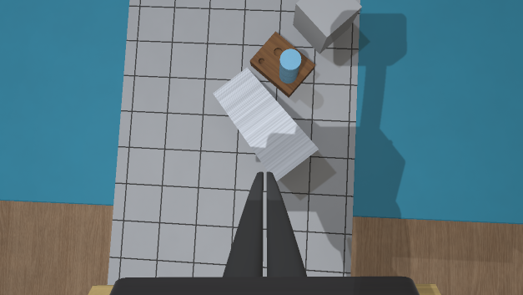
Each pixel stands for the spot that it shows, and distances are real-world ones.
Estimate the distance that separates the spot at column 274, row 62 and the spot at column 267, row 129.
Roughly 0.098 m
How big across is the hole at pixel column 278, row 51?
Roughly 0.012 m
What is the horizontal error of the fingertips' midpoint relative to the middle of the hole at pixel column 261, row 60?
Roughly 0.138 m
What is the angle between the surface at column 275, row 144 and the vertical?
Roughly 63°
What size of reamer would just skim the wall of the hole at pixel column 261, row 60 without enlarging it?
Roughly 0.008 m
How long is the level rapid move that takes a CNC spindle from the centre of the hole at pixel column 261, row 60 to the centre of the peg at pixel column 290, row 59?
Roughly 0.041 m
